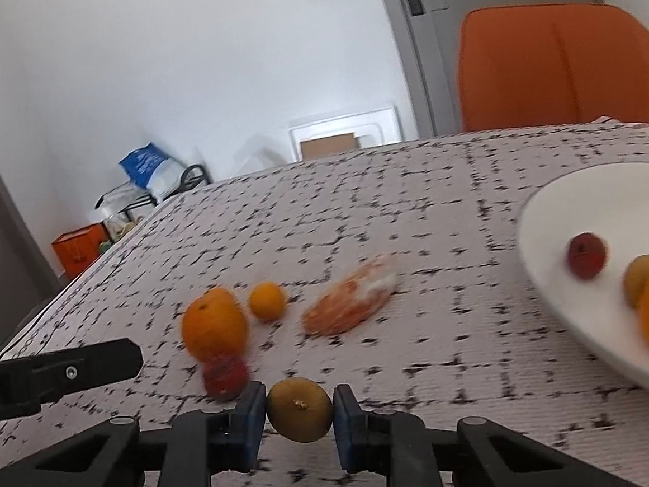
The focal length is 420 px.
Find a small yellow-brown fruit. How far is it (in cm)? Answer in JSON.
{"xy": [299, 408], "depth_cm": 12.0}
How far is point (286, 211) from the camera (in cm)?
39.4
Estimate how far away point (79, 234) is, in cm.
220.1
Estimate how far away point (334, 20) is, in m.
1.375
